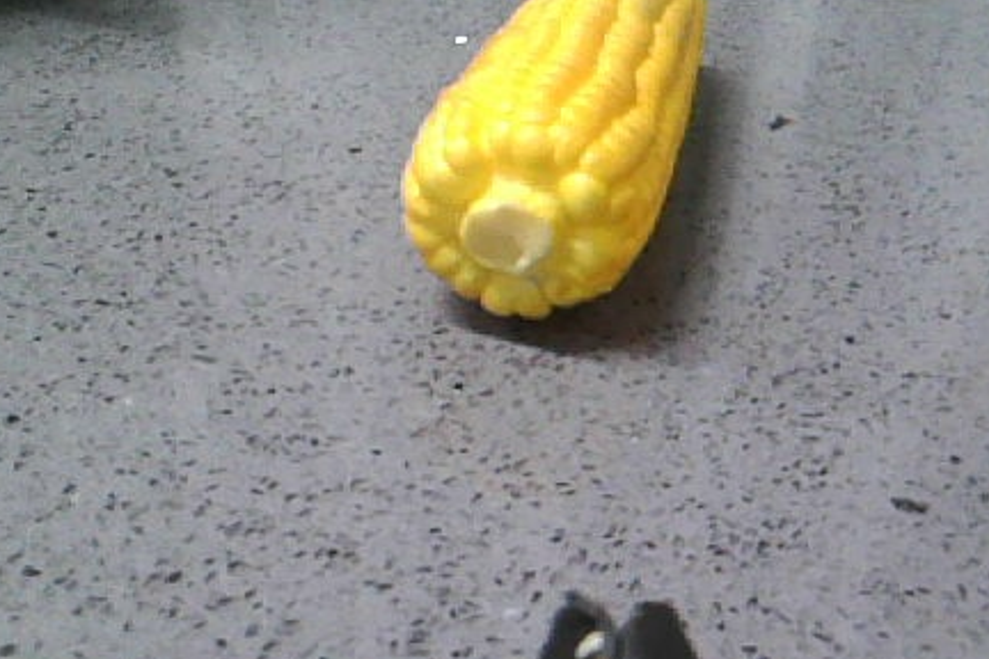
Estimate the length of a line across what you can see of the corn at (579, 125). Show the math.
Real size ≈ 4.8 cm
Edge pixels: (472, 59), (673, 183)
Size in pixels = √((673 - 472)² + (183 - 59)²) = 236 px
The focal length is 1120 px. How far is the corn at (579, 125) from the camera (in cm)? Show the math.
Depth = focal length · real size / size in pixels = 1120 · 4.8 / 236 = 22.8 cm
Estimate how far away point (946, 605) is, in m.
0.18
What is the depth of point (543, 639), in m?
0.17
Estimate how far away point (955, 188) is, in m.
0.30
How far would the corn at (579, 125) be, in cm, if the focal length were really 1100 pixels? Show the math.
Depth = focal length · real size / size in pixels = 1100 · 4.8 / 236 = 22.4 cm
